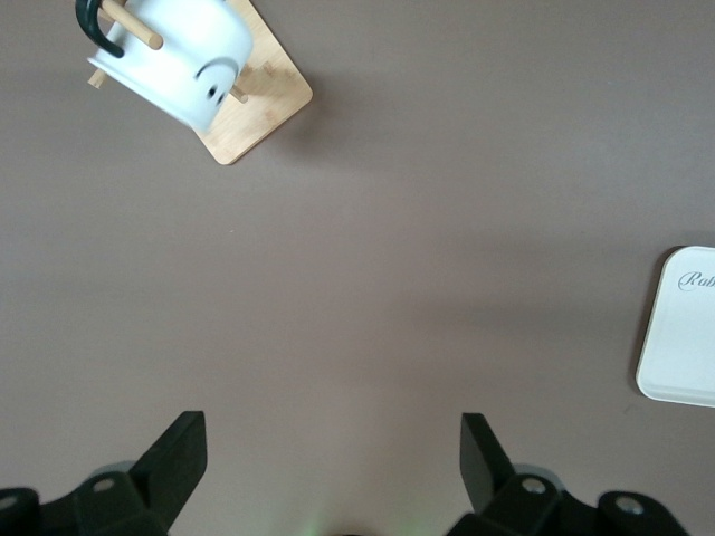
Looking at this photo, what's the depth of the spot at pixel (306, 434) (inches)? Answer in a sentence.
It's roughly 26.3 inches from the lens.

How far does the spot at pixel (65, 65) lie from the point of view of this shot (inches)? Tell me briefly.
Maybe 23.2 inches.

For this image, determine the depth of the spot at pixel (380, 152). [inches] Tell me briefly.
Estimated at 22.8 inches.

Where along the depth axis is the spot at pixel (532, 433), counting from the camera (inches)? Answer in a sentence.
That's 25.2 inches.

What is the direct line distance between the spot at pixel (306, 434) and the spot at pixel (456, 293) (inches)? Tell me briefly.
About 12.5 inches.

Is distance camera to the spot at pixel (524, 447) smaller than 34 inches? Reply YES or NO.
YES.

